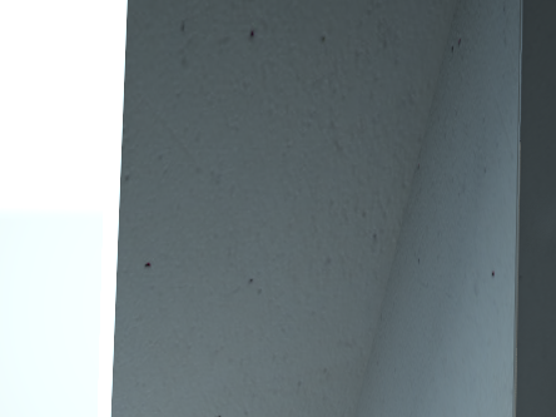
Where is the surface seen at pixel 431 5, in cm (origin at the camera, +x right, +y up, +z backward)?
(20, 27, -153)

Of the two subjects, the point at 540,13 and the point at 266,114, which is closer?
the point at 540,13

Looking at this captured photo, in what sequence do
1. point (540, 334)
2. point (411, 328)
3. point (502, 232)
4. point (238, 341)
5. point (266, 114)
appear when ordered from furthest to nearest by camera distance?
point (238, 341)
point (411, 328)
point (266, 114)
point (502, 232)
point (540, 334)

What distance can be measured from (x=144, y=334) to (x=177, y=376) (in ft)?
0.37

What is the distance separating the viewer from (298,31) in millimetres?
1515

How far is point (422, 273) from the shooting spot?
1.65 metres

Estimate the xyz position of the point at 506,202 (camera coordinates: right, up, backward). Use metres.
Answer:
(0.27, 0.01, -1.36)

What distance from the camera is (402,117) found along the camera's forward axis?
1.63 metres

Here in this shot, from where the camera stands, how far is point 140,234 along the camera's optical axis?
1669 millimetres

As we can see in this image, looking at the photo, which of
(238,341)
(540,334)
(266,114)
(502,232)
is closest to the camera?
(540,334)

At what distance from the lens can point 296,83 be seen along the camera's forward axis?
1560 millimetres

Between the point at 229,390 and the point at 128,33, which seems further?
the point at 229,390

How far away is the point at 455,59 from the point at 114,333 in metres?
0.69

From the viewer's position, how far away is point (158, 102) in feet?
5.05

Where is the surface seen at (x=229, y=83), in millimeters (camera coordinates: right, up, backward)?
(-67, 171, -1542)

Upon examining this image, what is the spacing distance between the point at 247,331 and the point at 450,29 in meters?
0.59

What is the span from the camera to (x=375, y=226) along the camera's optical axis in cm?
174

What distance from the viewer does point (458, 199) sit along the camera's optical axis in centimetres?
151

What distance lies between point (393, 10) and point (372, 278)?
18.4 inches

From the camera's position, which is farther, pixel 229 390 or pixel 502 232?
pixel 229 390

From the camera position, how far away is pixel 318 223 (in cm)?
171

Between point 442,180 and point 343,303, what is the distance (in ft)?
1.11

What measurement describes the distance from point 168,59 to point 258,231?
328 mm
